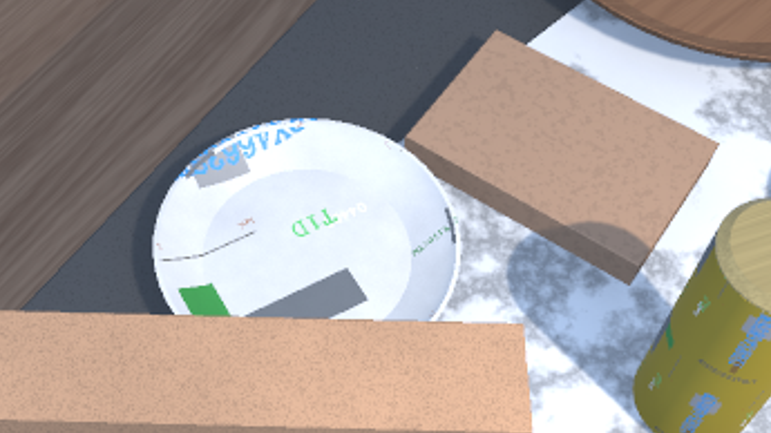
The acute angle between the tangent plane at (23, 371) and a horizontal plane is 0°.
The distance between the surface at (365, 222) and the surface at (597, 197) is 12 centimetres.
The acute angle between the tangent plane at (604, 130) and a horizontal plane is 0°.
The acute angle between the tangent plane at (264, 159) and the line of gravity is 60°.
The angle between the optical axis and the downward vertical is 34°.
